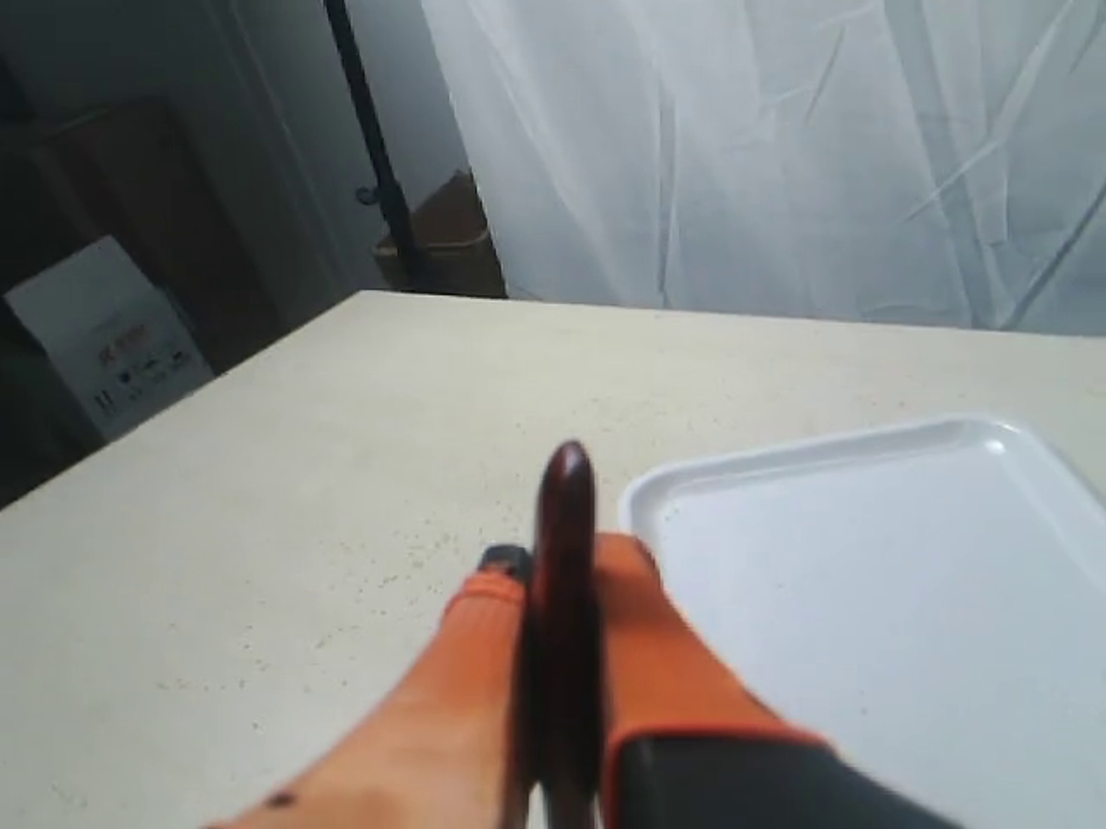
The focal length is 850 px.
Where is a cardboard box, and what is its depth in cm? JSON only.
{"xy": [113, 335], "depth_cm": 134.8}
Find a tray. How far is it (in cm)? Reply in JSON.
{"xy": [896, 582], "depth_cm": 34.8}
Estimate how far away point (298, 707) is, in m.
0.376
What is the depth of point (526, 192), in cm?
83.1
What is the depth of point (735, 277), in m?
0.750
